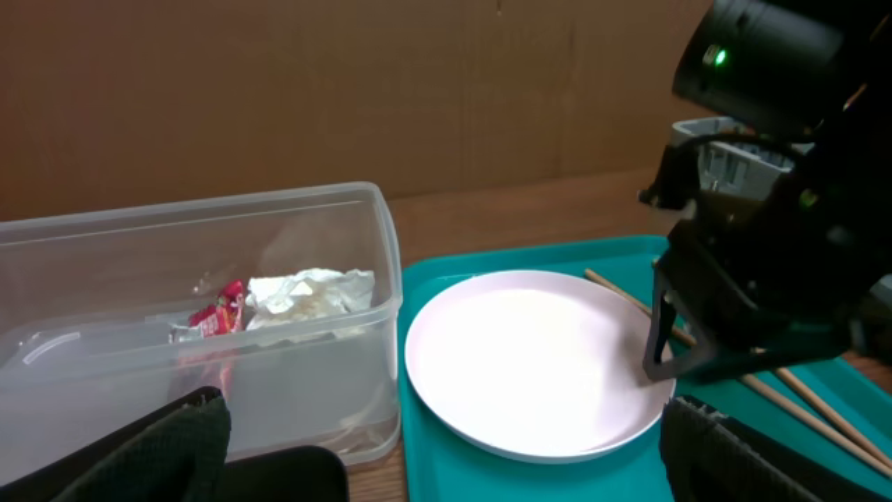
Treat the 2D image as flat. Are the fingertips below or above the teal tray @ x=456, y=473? Above.
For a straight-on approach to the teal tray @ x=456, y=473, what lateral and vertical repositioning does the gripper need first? Right 6 mm; down 161 mm.
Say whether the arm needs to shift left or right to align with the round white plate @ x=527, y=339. Right.
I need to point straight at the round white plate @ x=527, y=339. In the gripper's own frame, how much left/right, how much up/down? Right 63 mm; down 146 mm.
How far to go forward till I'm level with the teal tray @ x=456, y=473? About 110 mm.
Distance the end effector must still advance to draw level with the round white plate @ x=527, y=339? About 219 mm.
